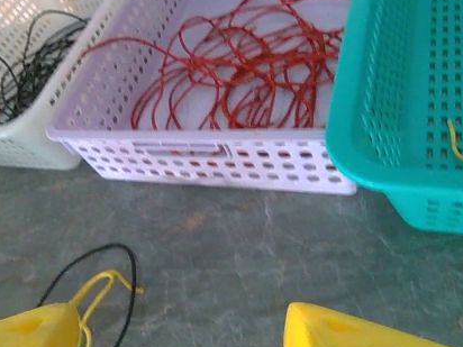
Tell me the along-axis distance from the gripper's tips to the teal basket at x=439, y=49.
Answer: 30.0 cm.
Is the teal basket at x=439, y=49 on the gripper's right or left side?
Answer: Right.
